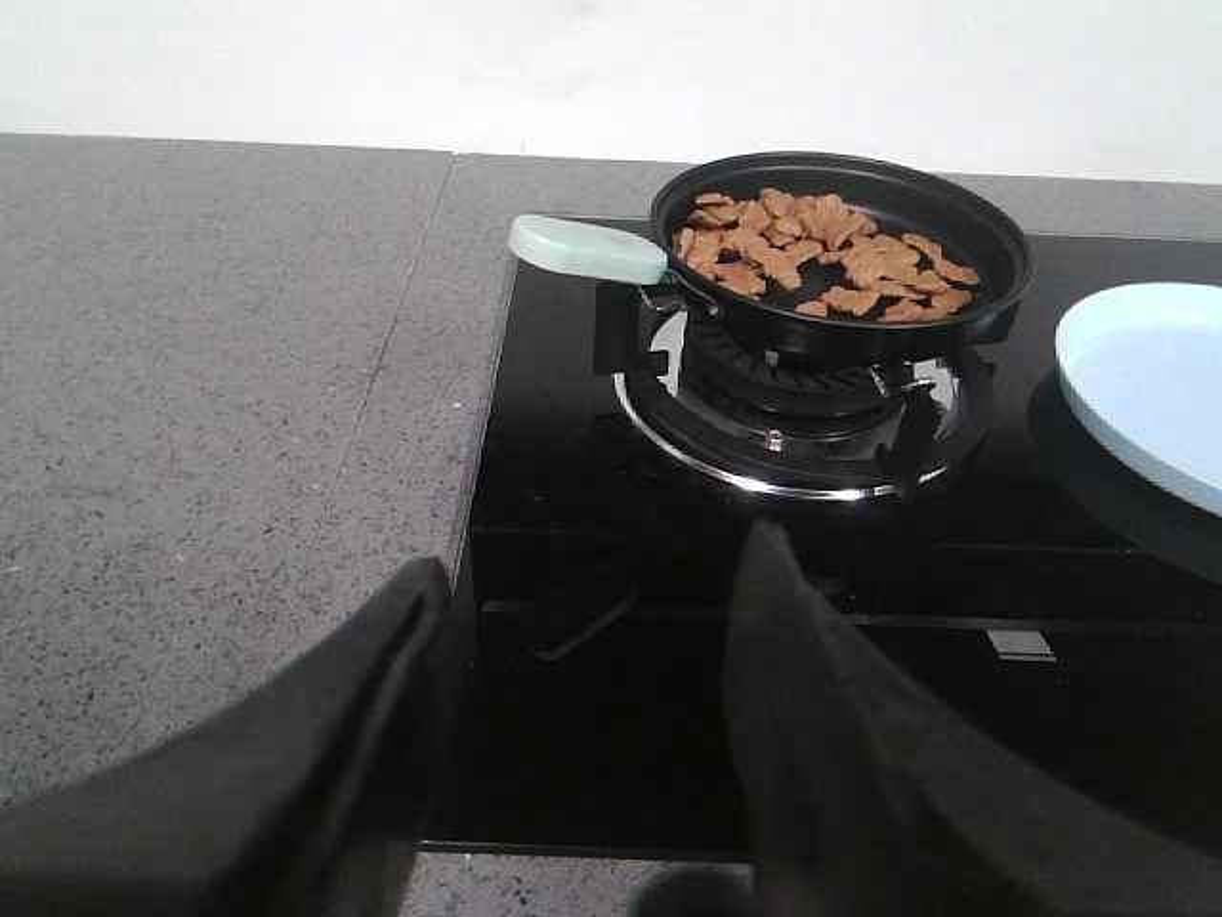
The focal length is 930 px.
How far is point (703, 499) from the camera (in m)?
0.40
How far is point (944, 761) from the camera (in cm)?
7.8
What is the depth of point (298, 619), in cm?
34.7
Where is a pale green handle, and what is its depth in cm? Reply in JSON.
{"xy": [562, 247], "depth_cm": 32.3}
